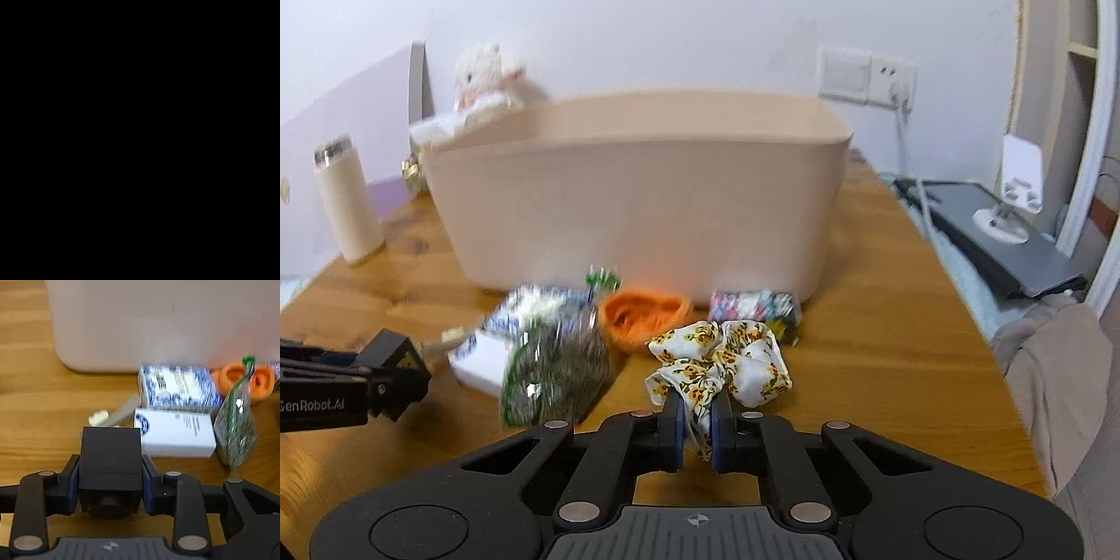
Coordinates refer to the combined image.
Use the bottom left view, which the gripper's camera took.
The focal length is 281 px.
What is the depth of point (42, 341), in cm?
29.0
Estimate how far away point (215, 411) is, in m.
0.21
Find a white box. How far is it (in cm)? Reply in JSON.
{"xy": [176, 433], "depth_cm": 19.5}
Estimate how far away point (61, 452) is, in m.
0.20
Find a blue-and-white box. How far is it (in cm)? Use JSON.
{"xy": [180, 386], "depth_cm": 22.0}
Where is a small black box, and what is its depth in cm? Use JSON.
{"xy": [110, 446], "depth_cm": 14.5}
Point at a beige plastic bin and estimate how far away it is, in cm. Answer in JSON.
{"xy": [185, 299], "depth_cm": 19.3}
